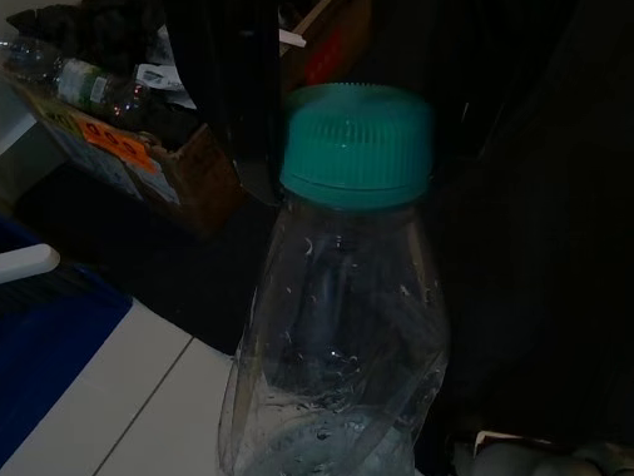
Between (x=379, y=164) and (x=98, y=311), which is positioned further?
(x=98, y=311)

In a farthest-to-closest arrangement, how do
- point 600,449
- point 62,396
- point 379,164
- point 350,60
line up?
point 350,60 → point 62,396 → point 600,449 → point 379,164

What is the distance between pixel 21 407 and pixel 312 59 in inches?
24.25

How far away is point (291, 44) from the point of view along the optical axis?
668mm

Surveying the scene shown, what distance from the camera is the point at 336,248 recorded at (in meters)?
0.090

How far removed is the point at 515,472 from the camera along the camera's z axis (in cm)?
32.7

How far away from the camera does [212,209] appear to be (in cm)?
67.7

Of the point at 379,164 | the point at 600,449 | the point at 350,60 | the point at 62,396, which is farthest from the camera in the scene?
the point at 350,60

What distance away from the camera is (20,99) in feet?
2.220

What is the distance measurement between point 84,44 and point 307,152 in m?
0.687

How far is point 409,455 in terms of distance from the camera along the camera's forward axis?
13.1cm

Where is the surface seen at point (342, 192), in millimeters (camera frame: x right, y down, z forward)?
(4, -7, 81)

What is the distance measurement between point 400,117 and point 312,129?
0.54 inches

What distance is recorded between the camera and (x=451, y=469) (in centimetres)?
50.6

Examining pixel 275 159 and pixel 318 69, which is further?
pixel 318 69

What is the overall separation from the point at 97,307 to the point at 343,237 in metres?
0.655

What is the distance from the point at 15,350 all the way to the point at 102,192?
0.256 metres

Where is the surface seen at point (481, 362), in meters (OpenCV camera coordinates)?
(0.203, 0.154, 0.615)

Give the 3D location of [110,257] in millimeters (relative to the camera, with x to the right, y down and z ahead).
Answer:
(-294, 28, 701)

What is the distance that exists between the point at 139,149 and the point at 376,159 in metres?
0.553

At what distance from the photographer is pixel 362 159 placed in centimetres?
7.8

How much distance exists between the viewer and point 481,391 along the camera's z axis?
0.597 m

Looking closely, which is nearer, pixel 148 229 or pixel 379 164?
pixel 379 164
